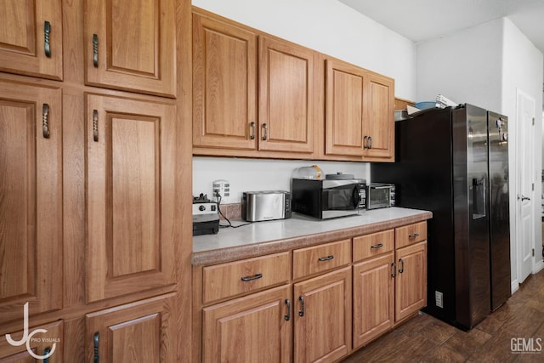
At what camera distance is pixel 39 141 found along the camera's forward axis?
2.93 ft

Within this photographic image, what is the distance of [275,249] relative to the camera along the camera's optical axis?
4.58ft

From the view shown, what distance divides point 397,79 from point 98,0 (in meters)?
3.02

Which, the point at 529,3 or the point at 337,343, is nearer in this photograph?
the point at 337,343

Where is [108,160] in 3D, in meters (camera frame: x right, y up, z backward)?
(-0.60, 0.08, -1.00)

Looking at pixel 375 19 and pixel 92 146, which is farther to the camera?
pixel 375 19

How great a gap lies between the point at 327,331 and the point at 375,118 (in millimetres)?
1708

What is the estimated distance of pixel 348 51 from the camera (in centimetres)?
265

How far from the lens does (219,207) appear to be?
1884 mm

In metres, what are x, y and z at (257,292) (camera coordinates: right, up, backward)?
(-0.07, -0.56, -1.36)

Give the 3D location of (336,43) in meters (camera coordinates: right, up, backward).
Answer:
(0.60, 1.29, -2.55)

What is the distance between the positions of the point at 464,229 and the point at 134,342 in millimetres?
2357

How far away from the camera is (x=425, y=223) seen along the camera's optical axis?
231cm

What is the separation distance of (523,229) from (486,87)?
1633 millimetres

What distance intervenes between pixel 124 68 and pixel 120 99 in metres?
0.12

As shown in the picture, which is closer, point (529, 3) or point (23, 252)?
point (23, 252)

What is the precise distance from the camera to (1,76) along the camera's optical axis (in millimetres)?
842

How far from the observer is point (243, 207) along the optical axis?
77.5 inches

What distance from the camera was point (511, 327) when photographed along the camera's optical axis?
2223 millimetres

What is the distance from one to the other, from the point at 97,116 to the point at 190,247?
2.04ft

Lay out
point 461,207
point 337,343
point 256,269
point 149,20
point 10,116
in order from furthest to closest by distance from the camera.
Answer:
point 461,207 > point 337,343 > point 256,269 > point 149,20 > point 10,116

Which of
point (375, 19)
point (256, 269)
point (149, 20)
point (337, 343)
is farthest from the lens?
point (375, 19)

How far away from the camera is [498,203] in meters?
2.50
